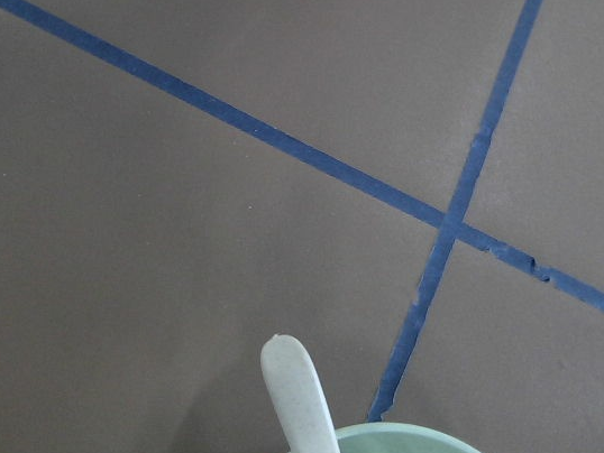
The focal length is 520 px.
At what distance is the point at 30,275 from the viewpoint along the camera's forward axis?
0.775ft

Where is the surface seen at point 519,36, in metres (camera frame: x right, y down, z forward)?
(0.131, -0.115, 0.319)

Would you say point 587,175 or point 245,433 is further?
point 587,175

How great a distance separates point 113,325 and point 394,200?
0.153 metres

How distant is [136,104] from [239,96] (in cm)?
5.4

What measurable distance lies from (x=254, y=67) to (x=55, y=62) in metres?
0.103

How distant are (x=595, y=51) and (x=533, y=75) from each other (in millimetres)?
49

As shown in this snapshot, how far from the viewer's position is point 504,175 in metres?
0.293

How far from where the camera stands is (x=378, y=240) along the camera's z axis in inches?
10.65

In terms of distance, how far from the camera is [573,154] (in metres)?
0.304

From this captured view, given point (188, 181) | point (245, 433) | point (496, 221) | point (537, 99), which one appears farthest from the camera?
point (537, 99)

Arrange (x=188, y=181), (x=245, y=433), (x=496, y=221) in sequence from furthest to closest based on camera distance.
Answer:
1. (x=496, y=221)
2. (x=188, y=181)
3. (x=245, y=433)

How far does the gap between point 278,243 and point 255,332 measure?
0.147 feet

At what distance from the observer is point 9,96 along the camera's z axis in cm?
25.5

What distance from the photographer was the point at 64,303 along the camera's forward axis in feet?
0.774

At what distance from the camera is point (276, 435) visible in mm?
238

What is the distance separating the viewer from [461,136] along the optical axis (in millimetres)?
295

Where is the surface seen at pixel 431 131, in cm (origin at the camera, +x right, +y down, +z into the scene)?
(7.2, -5.3, 29.2)

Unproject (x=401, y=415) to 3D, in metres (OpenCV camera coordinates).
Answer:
(0.047, 0.090, 0.251)

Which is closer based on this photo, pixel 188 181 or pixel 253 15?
pixel 188 181

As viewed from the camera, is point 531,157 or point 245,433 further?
point 531,157

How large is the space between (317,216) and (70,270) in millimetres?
122

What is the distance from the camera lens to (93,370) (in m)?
0.231
